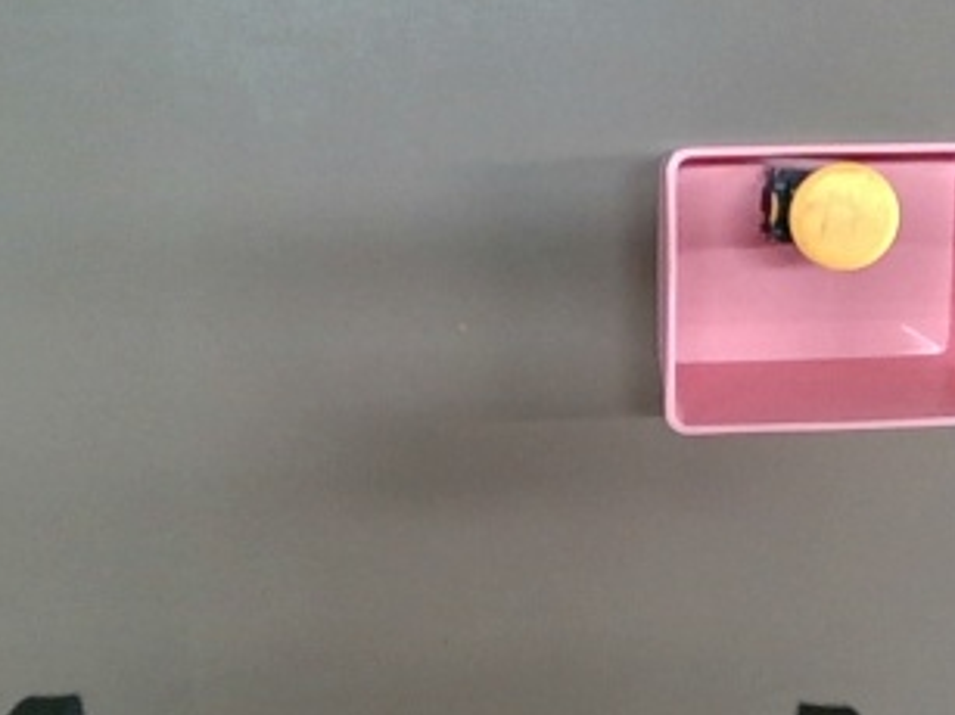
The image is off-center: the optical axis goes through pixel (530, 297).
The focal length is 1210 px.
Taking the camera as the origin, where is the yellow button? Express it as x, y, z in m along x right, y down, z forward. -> (0.113, -0.027, 0.433)
